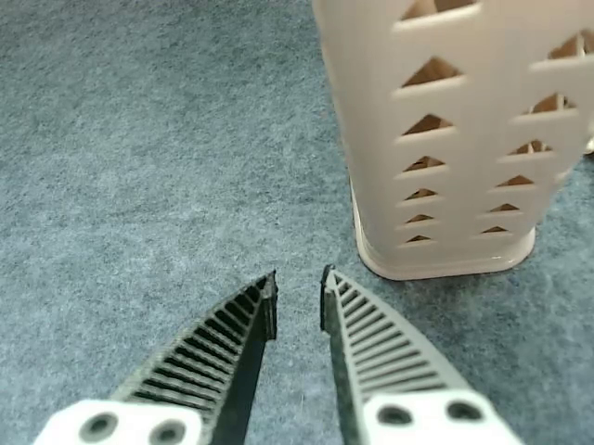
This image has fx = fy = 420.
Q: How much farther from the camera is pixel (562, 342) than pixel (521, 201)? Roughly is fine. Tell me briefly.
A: Roughly 1 in farther from the camera.
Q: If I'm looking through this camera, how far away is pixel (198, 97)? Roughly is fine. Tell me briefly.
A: Roughly 10 in.
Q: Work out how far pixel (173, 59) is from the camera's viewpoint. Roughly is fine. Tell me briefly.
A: Estimated at 11 in.
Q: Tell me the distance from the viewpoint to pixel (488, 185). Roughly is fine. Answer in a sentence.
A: I'd say 5 in.
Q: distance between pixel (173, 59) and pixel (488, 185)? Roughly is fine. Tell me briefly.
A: Roughly 9 in in a straight line.
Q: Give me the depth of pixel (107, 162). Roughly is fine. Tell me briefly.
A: Approximately 10 in.
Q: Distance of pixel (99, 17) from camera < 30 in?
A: Yes
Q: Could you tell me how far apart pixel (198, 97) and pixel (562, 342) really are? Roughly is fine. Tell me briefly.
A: approx 9 in
